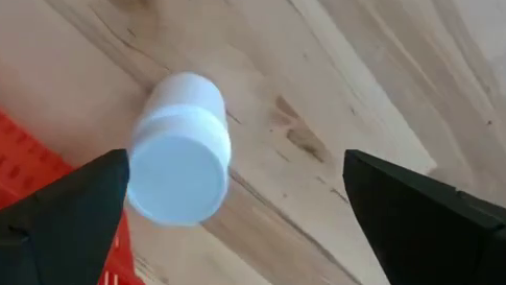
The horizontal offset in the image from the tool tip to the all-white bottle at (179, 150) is 0.02 meters to the left.
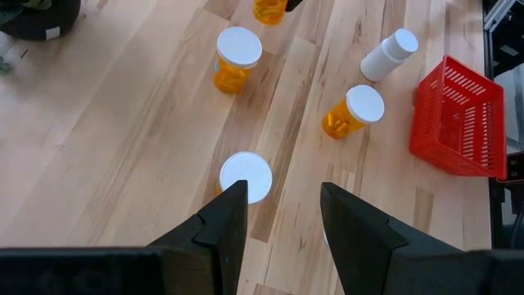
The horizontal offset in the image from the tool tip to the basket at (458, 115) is 0.30 meters to the right.
